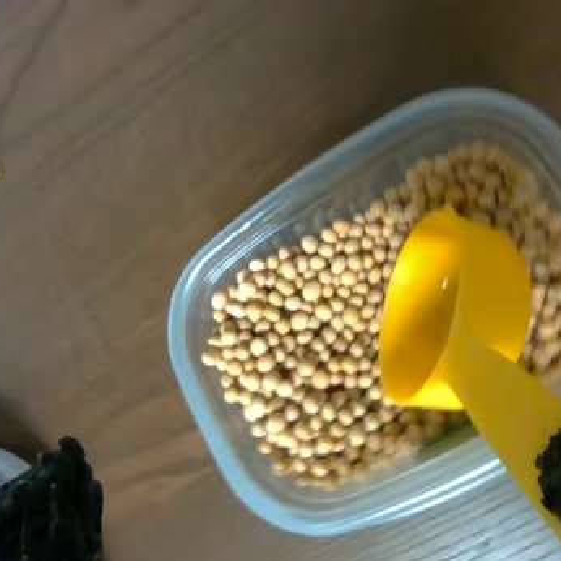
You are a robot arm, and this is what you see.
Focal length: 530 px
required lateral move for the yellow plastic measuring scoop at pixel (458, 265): Right.
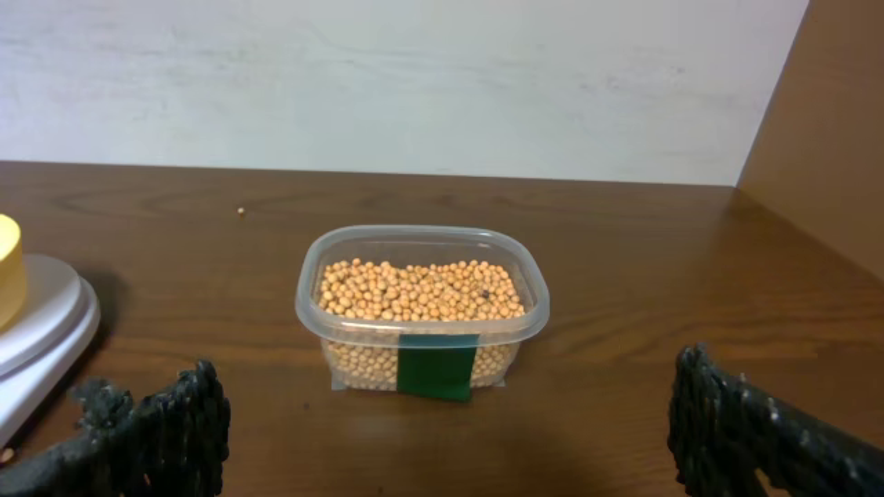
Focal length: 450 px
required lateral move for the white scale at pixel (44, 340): Left.
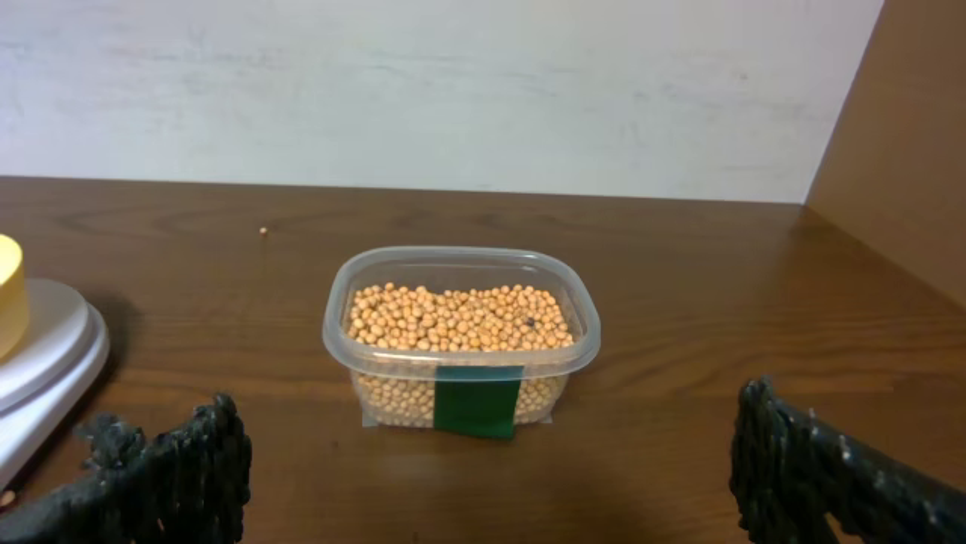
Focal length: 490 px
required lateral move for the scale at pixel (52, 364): Left.
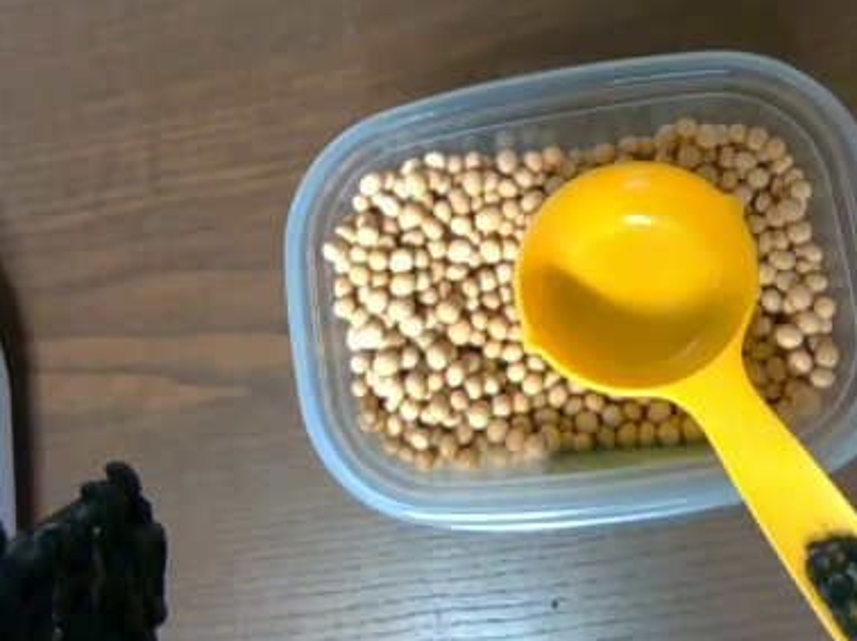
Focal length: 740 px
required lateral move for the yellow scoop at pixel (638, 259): Right.
